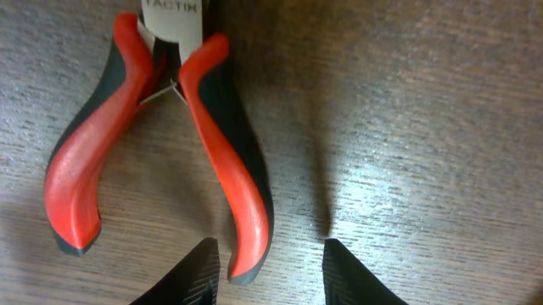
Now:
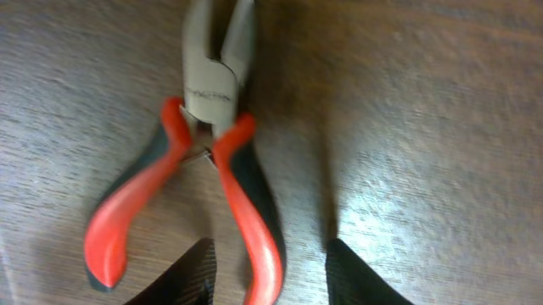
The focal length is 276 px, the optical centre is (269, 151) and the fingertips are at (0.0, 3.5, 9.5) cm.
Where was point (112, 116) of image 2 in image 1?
[60, 46]
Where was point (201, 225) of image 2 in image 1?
[179, 180]
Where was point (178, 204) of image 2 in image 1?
[150, 155]
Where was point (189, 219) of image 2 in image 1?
[165, 173]
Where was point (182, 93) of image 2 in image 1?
[139, 5]
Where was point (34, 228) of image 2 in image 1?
out of view
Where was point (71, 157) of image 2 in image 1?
[20, 100]
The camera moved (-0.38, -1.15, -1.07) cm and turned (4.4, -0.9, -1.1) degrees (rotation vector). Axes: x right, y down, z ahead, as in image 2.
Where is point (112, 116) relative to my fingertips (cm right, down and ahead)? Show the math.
Match in image 1: (60, 46)
Lens distortion: small
With the camera's turn undone = (60, 46) rotated by (-4.4, 0.9, 1.1) degrees = (74, 67)
Disparity in y = 67 - 116 = -49 px
Pixels from centre = 67 - 151 = -84 px
Depth = (focal length · move down - pixels from centre · move ahead) / disparity = (276 · (-1.15) - (-84) · (-1.07)) / (-49) = (-317.4 - 89.88) / (-49) = -407.28 / (-49) = 8.3 cm
Right of the camera = (x - centre x) · depth / focal length = (112 - 269) · 8.3 / 276 = -4.7 cm
Down from the camera = (y - centre y) · depth / focal length = (116 - 151) · 8.3 / 276 = -1.1 cm
Offset = (right, down, depth) - fingertips = (-4.7, -1.1, 8.3) - (0.0, 3.5, 9.5) = (-4.7, -4.6, -1.2) cm
Would closing now pinch that exact spot? no
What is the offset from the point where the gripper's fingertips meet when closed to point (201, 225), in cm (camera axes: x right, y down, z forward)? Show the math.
Match in image 1: (179, 180)
Lens distortion: small
With the camera's turn undone = (179, 180) rotated by (-4.4, 0.9, 1.1) degrees = (182, 200)
Disparity in y = 200 - 225 = -25 px
Pixels from centre = 200 - 151 = 49 px
Depth = (focal length · move down - pixels from centre · move ahead) / disparity = (276 · (-1.15) - 49 · (-1.07)) / (-25) = (-317.4 - (-52.43)) / (-25) = -264.97 / (-25) = 10.6 cm
Right of the camera = (x - centre x) · depth / focal length = (201 - 269) · 10.6 / 276 = -2.6 cm
Down from the camera = (y - centre y) · depth / focal length = (225 - 151) · 10.6 / 276 = 2.8 cm
Offset = (right, down, depth) - fingertips = (-2.6, 2.8, 10.6) - (0.0, 3.5, 9.5) = (-2.6, -0.7, 1.1) cm
Would closing now pinch that exact spot? maybe
